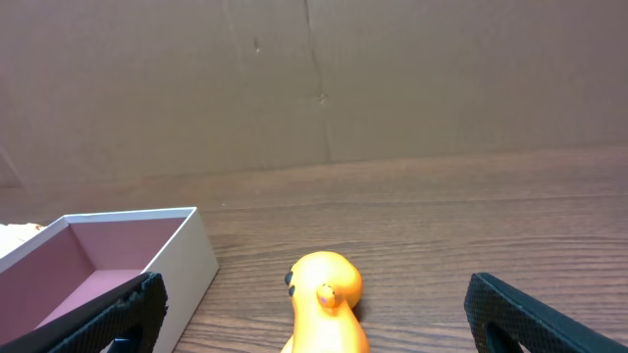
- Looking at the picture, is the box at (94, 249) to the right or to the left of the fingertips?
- Left
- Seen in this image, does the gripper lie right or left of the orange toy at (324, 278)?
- Left
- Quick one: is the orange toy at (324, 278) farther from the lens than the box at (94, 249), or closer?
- Closer
